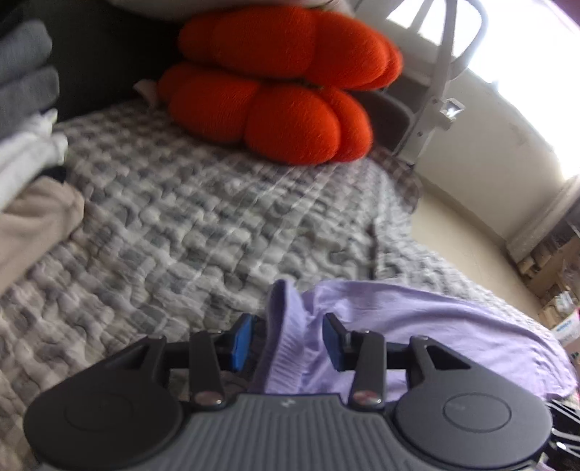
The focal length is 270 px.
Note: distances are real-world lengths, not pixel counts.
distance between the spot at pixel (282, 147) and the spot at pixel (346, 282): 19 centimetres
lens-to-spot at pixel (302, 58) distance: 27 centimetres
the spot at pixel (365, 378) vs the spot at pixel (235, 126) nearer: The spot at pixel (365, 378)
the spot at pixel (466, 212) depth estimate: 188 centimetres
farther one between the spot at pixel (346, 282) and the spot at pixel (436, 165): The spot at pixel (436, 165)
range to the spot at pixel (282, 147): 31 centimetres
